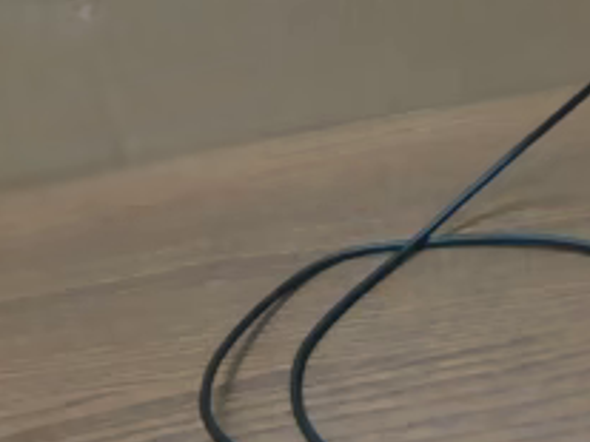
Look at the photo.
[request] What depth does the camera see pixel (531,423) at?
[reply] 36.2 centimeters
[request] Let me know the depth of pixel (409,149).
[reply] 58.6 centimeters
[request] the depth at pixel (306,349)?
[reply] 42.5 centimeters
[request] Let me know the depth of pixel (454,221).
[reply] 50.0 centimeters
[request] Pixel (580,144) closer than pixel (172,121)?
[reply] yes
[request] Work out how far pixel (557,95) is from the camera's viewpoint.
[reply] 61.0 centimeters
